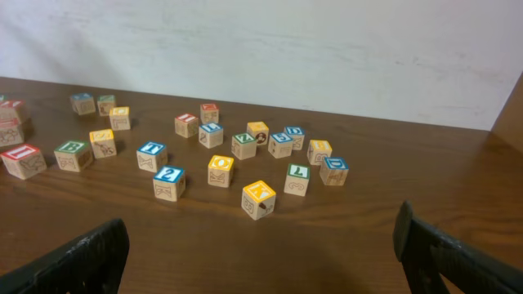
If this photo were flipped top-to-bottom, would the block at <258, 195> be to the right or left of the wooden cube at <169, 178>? Right.
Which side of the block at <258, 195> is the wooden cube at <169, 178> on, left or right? Left.
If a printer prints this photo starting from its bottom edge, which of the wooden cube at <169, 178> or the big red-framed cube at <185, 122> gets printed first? The wooden cube.
